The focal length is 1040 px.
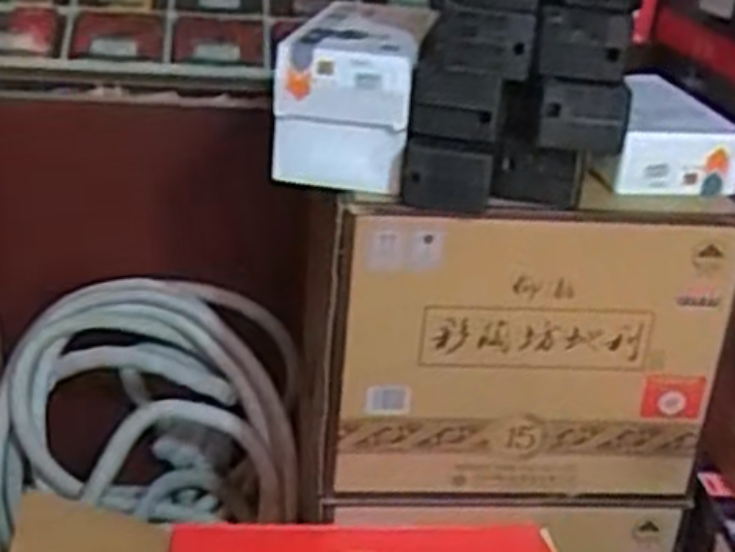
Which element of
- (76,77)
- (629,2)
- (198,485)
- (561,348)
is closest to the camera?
(629,2)

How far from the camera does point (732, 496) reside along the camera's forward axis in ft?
3.466

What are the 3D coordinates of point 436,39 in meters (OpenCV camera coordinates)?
(0.060, -0.204, 0.896)

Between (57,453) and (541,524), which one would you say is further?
(57,453)

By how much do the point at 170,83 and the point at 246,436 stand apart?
456 mm

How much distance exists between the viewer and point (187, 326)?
1324mm

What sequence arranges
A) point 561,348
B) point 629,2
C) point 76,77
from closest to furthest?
1. point 629,2
2. point 561,348
3. point 76,77

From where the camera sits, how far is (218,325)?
4.418 ft

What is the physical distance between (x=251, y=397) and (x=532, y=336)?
48.6 cm

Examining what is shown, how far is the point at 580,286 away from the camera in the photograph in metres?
0.965

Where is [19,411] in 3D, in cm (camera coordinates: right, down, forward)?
(-42.3, 16.5, 125.5)

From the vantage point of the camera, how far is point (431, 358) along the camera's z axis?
0.985 meters

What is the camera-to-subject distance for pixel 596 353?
0.998 m

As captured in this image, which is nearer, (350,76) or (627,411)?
(350,76)

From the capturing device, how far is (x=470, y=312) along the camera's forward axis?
0.968m

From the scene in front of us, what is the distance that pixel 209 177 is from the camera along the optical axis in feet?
3.847

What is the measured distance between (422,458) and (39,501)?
367 millimetres

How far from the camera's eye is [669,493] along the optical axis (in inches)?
42.16

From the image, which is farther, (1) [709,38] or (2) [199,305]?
(2) [199,305]

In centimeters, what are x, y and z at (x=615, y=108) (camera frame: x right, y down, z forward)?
(21.1, -14.2, 89.0)

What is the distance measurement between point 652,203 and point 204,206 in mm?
524

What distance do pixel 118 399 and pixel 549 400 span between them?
55.8 cm

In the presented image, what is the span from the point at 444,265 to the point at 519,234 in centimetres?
7.3
